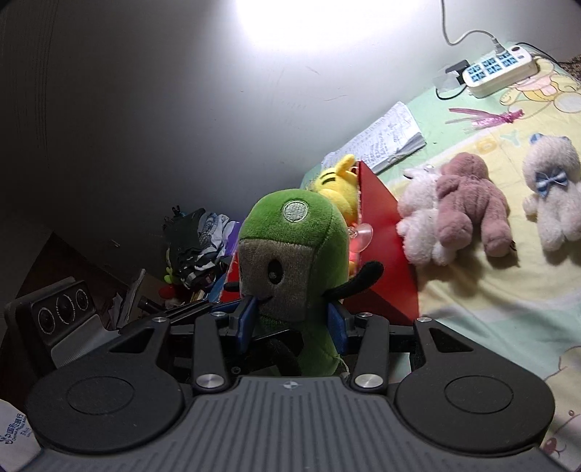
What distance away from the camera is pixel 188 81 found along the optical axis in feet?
2.24

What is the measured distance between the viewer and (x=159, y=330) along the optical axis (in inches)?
3.02

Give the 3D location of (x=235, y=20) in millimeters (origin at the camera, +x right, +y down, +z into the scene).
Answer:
(-147, -548, 521)

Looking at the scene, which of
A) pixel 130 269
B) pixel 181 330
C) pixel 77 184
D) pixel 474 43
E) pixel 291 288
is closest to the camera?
pixel 181 330

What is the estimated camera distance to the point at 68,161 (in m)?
1.08

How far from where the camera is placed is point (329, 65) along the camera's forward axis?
23.13 inches

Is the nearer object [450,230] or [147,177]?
[450,230]

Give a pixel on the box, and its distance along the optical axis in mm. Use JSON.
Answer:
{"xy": [385, 254], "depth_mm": 286}

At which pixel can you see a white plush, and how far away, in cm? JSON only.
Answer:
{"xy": [421, 225], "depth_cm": 30.1}

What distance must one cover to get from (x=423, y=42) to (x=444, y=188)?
0.47 metres

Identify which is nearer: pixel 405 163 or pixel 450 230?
pixel 450 230

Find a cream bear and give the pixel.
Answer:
(552, 188)

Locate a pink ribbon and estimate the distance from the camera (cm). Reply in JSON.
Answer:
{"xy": [486, 116], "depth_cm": 35.8}

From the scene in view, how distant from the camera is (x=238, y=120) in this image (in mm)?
771

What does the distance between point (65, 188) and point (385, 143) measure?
1.87 m

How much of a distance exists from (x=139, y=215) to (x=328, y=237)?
146.0 cm

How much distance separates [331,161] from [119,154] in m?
0.92

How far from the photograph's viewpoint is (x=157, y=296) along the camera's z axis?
1.29 meters

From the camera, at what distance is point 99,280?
7.309 ft

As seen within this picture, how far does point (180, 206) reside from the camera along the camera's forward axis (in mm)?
1161

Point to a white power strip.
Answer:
(501, 69)

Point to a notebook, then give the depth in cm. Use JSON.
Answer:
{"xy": [385, 141], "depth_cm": 55.4}

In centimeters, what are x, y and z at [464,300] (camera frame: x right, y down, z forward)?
(19.4, 7.4, 25.5)
